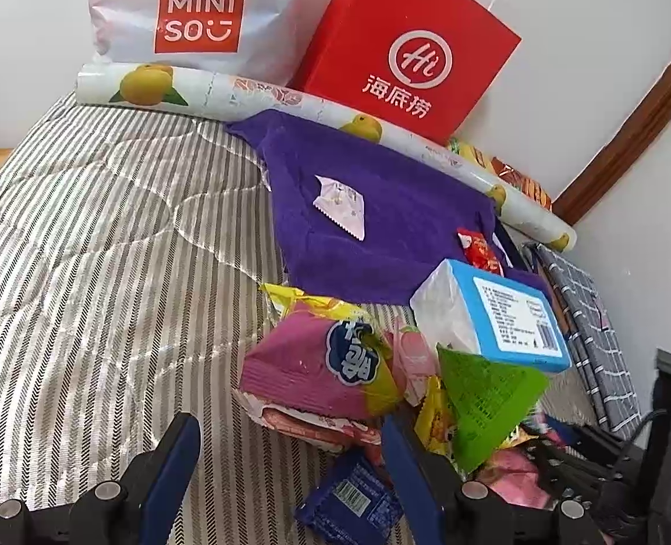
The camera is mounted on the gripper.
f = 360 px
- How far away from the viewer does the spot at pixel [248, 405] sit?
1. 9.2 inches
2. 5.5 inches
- 2
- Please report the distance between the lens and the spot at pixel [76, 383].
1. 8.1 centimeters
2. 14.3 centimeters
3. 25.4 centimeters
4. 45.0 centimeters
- 2
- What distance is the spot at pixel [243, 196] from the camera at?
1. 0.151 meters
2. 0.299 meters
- 2
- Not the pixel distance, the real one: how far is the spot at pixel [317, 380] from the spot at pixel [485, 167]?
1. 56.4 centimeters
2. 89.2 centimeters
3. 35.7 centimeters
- 1
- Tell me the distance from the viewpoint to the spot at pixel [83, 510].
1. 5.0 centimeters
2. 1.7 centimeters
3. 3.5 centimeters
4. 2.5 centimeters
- 1
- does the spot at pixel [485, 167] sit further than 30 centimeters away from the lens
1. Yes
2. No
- 1
